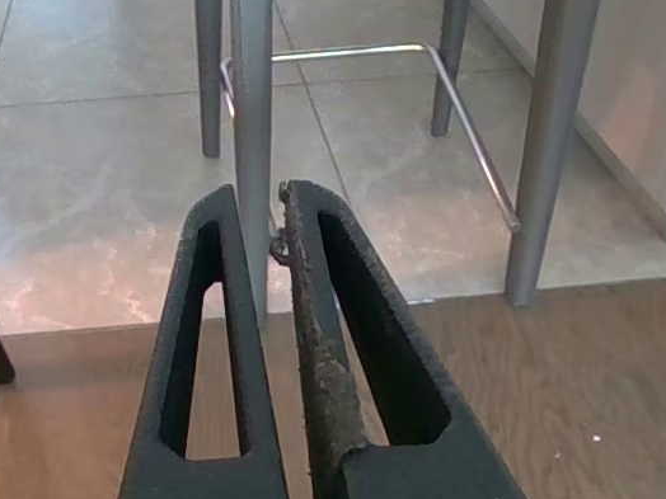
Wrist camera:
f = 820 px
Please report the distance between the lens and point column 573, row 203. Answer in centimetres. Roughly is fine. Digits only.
132
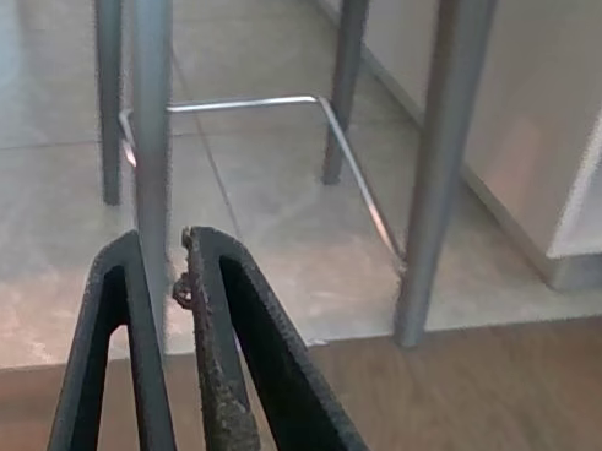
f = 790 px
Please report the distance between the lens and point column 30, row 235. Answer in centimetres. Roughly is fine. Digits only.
127
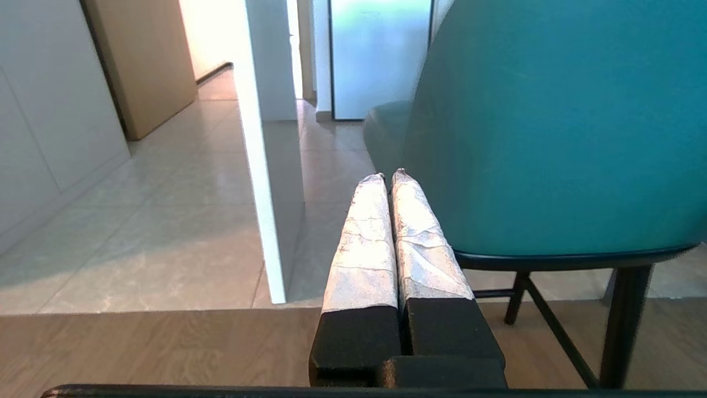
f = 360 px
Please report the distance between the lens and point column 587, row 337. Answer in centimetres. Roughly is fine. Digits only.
97
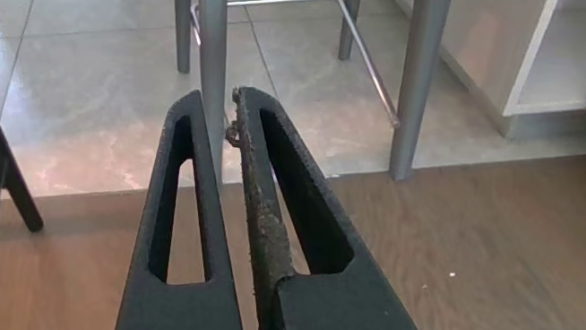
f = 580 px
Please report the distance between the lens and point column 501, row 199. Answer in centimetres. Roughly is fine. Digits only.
113
